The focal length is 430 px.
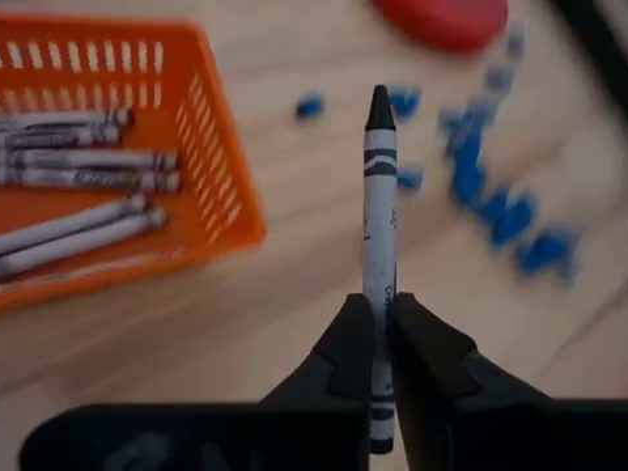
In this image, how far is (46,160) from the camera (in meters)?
0.202

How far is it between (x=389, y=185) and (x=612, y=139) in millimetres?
432

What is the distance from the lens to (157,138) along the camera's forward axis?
232 mm

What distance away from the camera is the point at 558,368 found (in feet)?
0.948

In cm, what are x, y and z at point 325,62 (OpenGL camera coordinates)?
(0.8, 12.2, -29.9)

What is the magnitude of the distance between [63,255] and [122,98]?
0.084 m

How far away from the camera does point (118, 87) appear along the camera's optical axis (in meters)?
0.214

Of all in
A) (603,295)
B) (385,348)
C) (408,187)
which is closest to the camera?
(385,348)

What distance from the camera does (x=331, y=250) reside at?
0.254m

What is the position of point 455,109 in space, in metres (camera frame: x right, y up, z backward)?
(0.115, 0.101, -0.334)

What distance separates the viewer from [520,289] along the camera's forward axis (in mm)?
299

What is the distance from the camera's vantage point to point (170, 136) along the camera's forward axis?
9.22 inches

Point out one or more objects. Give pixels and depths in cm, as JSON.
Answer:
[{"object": "grey-white crayon", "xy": [380, 223], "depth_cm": 9.9}]

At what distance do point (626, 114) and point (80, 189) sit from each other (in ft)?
1.658

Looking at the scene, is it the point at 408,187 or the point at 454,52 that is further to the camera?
the point at 454,52

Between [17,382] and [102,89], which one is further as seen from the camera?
[102,89]

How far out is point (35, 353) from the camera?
18.7 centimetres

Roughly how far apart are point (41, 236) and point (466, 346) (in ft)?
0.623
